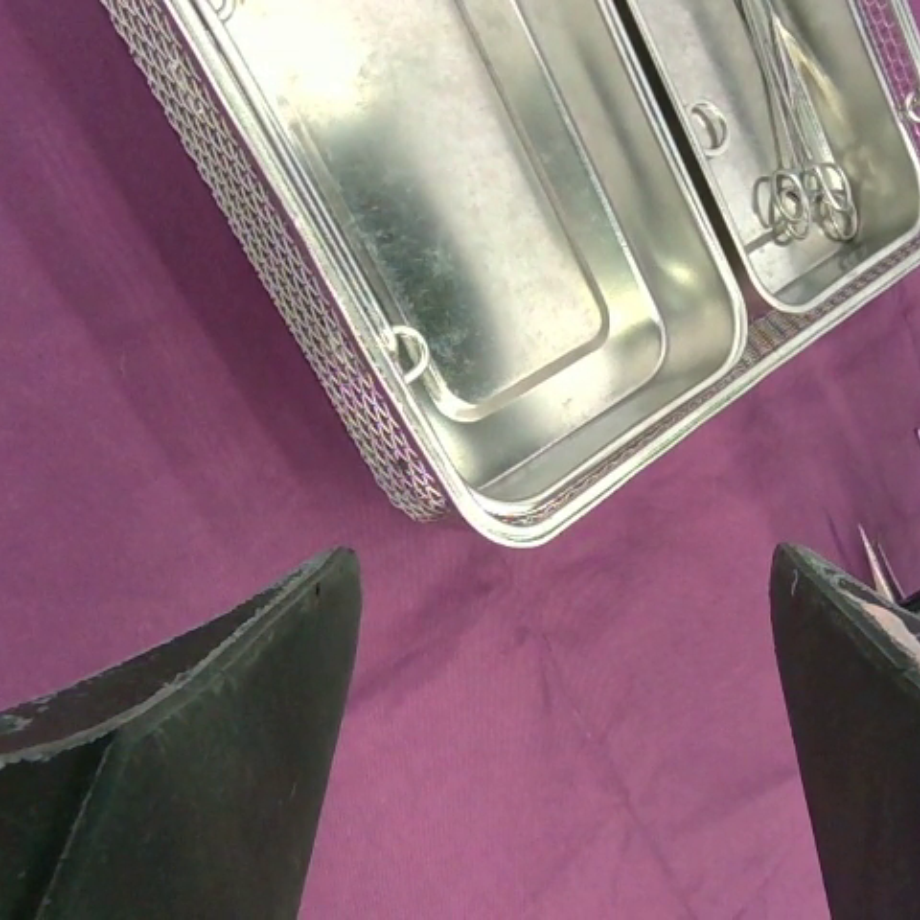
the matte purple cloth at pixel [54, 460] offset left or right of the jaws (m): 0.154 to the left
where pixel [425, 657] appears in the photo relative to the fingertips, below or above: below
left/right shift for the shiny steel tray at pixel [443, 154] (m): 0.047 to the left
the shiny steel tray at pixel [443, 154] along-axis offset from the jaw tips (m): 0.219
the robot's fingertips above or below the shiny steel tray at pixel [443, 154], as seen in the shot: below
